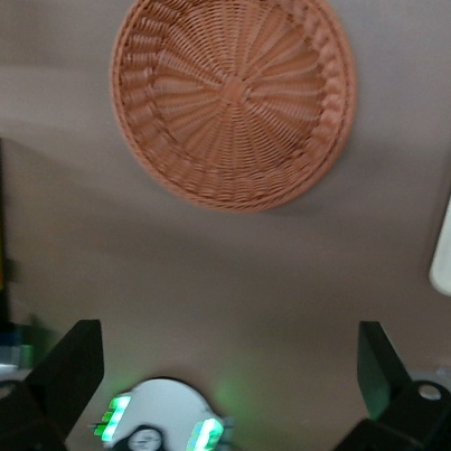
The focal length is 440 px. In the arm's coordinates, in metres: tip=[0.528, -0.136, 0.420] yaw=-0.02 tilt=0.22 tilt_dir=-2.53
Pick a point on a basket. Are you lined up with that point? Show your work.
Basket: pixel (234, 73)
Going straight down, the gripper lands at: (309, 138)
Gap right in the picture ≈ -0.094 m
Gap up in the picture ≈ 0.079 m
Picture right, in the arm's axes = (cos(yaw), sin(yaw)) = (cos(-0.02), sin(-0.02)) = (1.000, -0.020)
Picture up, in the arm's axes = (-sin(yaw), cos(yaw)) = (0.020, 1.000)
Move = gap right × picture right + gap up × picture up = -0.094 × (1.000, -0.020) + 0.079 × (0.020, 1.000) = (-0.092, 0.081) m
New position = tip + move = (0.528, -0.136) + (-0.092, 0.081) = (0.436, -0.055) m
Length of the move = √((-0.092)² + 0.081²) = 0.123 m
Lined up (within 0.02 m)? 0.123 ≥ 0.02, so no
